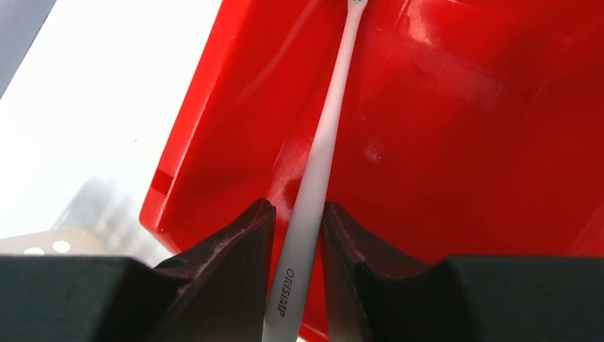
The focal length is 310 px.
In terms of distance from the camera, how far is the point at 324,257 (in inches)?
4.94

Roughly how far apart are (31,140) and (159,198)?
19.4 centimetres

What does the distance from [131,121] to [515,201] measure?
0.718 feet

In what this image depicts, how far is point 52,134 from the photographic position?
0.713ft

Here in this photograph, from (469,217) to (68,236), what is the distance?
0.769 ft

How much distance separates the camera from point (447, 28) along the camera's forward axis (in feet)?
0.480

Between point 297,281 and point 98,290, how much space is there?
3.27 inches

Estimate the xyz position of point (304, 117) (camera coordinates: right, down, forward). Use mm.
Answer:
(1, -28, 164)

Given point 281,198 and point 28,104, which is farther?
point 28,104

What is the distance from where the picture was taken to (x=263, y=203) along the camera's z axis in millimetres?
137

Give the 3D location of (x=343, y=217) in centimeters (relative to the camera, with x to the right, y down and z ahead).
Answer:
(1.5, 1.7, 11.6)

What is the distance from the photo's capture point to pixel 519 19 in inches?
5.41

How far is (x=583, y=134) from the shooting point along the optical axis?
132 millimetres

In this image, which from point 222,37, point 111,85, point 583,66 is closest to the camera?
point 222,37

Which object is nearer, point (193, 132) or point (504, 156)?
point (193, 132)

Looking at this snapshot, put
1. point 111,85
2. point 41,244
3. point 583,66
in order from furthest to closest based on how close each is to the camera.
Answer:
1. point 111,85
2. point 41,244
3. point 583,66

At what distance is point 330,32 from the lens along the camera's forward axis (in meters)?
0.151

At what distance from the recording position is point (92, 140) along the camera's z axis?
20.8cm

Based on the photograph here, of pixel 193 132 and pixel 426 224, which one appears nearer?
pixel 193 132

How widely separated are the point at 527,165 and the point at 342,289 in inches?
4.54

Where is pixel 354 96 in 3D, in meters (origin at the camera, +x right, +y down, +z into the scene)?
(0.027, -0.038, 0.159)

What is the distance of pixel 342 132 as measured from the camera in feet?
0.531

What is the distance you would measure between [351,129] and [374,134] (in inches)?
0.46
